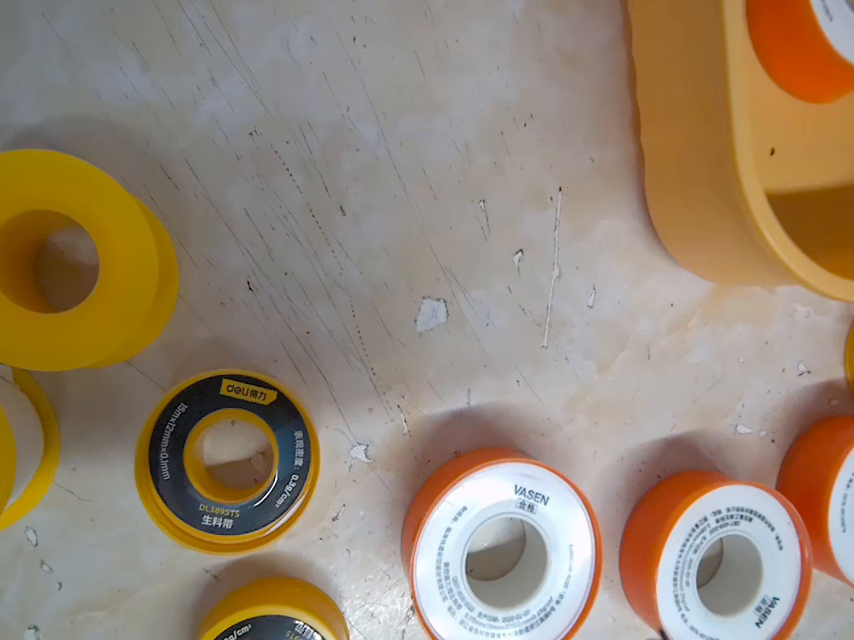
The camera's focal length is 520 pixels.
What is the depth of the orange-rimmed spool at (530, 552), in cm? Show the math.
Physical size ≈ 6.9 cm
Opposite edges: (409, 578), (600, 538)
Size in pixels = √((600 − 409)² + (578 − 538)²) = 195 px
Distance from the camera = focal length × physical size ÷ size in pixels = 520 × 6.9 ÷ 195 = 18.4 cm
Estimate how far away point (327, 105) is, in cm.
18.0
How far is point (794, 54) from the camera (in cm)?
19.9
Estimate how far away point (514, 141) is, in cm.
19.5
